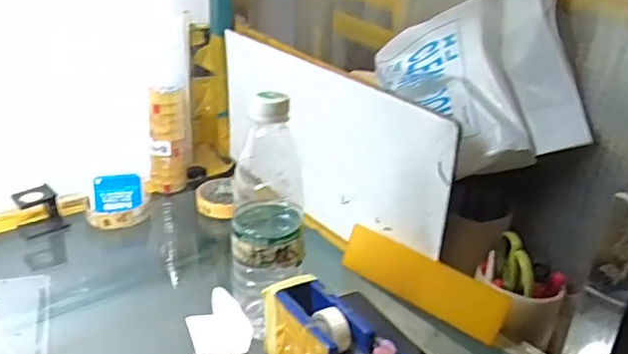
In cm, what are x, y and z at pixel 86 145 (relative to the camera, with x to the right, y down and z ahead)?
(-36.4, -5.1, 90.6)

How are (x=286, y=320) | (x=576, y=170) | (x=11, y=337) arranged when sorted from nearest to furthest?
(x=286, y=320) < (x=11, y=337) < (x=576, y=170)

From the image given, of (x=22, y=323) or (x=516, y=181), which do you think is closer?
(x=22, y=323)

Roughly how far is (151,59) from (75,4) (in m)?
0.13

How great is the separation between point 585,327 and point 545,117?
22.8cm

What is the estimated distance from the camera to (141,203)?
2.445ft

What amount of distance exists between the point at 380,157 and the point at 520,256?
0.17 m

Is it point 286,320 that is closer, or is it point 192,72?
point 286,320

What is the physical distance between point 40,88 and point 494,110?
25.63 inches

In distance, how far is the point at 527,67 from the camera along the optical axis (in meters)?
0.59

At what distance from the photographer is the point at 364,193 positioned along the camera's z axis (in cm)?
68.2

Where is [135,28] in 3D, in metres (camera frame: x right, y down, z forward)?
(-0.267, -0.222, 0.863)

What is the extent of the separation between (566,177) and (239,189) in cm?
33.5

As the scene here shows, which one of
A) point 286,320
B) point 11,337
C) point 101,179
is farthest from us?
point 101,179

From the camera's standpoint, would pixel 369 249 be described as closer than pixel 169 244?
Yes

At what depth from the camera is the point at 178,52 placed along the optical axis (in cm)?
86.2

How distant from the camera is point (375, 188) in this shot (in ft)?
2.18

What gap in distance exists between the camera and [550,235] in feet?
2.08

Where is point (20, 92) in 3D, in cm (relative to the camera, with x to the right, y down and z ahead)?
(-43.7, -12.6, 84.1)

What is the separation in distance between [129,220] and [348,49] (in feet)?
1.37

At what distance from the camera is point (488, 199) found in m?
0.69

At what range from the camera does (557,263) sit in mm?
634

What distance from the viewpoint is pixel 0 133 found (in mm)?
837
